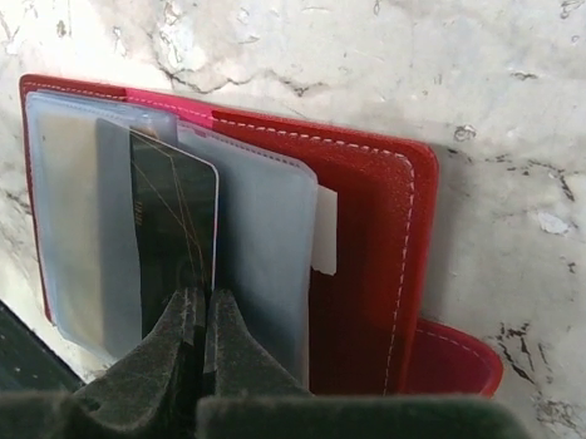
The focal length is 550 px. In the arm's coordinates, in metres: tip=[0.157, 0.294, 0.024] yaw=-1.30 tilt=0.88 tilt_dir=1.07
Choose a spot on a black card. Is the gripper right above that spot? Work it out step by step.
Black card: at (175, 210)
Spot straight below the gripper: (243, 284)
Error right in the picture ≈ -0.012 m
Error up in the picture ≈ 0.023 m
Picture right, in the arm's axes = (cos(yaw), sin(yaw)) = (cos(-1.30), sin(-1.30)) = (0.267, -0.964)
Picture up, in the arm's axes = (-sin(yaw), cos(yaw)) = (0.964, 0.267)
Move = error right × picture right + error up × picture up = -0.012 × (0.267, -0.964) + 0.023 × (0.964, 0.267) = (0.019, 0.018) m
New position = tip + move = (0.157, 0.294) + (0.019, 0.018) = (0.176, 0.312) m
Distance to move = √(0.019² + 0.018²) = 0.026 m
Lined up (within 0.02 m)? 0.026 ≥ 0.02, so no
